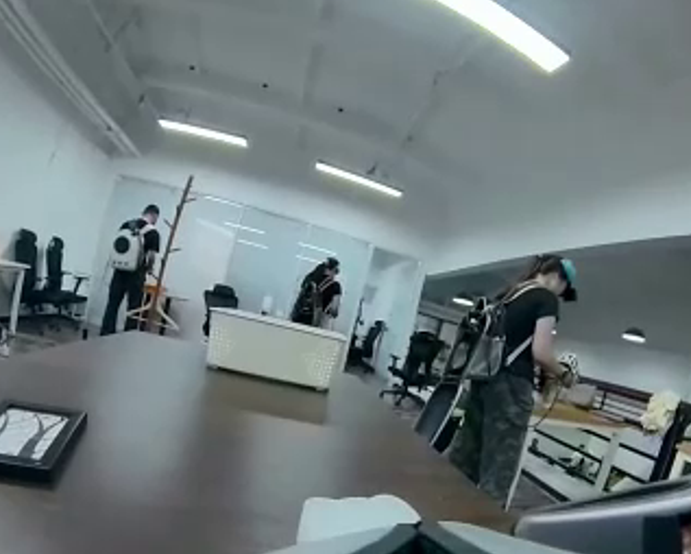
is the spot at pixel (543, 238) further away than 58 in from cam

Yes

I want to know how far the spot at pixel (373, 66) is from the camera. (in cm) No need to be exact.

361

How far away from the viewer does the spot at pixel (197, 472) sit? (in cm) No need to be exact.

31

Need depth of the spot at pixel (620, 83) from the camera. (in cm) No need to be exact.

222

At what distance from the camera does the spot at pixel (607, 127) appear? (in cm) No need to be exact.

261

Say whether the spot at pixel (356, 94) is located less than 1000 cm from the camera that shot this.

Yes

